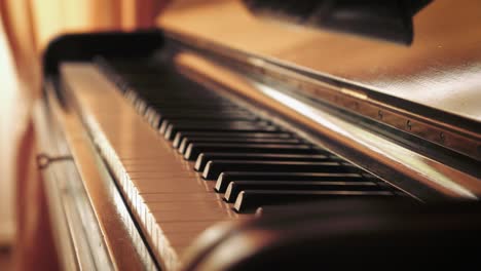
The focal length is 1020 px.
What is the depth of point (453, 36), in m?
0.563
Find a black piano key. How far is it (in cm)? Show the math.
Position in the image: (293, 196)
Edges: (235, 200), (390, 192)
Apparent span = √((390 - 235)² + (200 - 192)²) = 155 px
Actual span ≈ 8.0 cm
Distance from the camera = focal length × actual span / apparent span = 1020 × 8.0 / 155 = 52.6 cm
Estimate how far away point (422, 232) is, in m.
0.380
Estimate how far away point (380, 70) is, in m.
0.605
